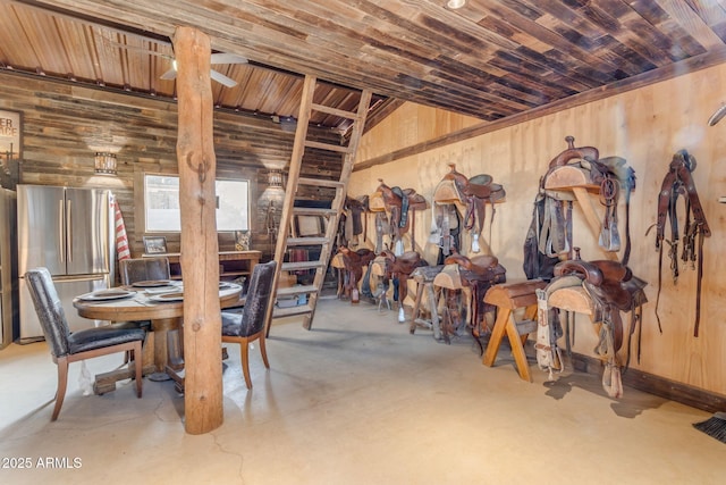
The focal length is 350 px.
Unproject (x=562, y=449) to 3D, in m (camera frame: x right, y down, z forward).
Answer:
(1.15, 1.19, 2.03)

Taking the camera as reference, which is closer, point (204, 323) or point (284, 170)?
point (204, 323)

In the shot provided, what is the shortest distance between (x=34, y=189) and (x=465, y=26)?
4.75 metres

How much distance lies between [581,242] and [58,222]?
562cm

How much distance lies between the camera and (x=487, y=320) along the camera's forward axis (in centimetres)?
373

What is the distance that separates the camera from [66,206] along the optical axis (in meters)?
4.13

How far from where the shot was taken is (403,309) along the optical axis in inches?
201

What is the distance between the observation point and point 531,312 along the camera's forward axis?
3402 millimetres

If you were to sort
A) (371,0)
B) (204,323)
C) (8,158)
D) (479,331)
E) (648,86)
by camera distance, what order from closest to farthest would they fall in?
(371,0)
(204,323)
(648,86)
(479,331)
(8,158)

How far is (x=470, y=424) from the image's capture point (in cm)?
231

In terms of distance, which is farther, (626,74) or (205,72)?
(626,74)

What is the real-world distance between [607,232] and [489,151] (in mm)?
1649

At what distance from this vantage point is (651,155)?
2.74m

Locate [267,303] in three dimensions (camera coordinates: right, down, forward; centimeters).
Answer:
(-80, 51, 295)

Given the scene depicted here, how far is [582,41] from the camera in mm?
2266

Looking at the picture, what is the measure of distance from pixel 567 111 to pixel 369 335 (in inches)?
123

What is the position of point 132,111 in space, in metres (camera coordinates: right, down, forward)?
(-3.44, -1.94, 5.24)

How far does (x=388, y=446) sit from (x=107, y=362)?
9.53 feet

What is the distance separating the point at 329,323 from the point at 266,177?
3.06 m

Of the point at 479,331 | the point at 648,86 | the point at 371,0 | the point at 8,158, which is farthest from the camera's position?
the point at 8,158

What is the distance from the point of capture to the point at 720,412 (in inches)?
93.3

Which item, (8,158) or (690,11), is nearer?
(690,11)

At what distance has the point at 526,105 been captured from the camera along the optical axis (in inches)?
137
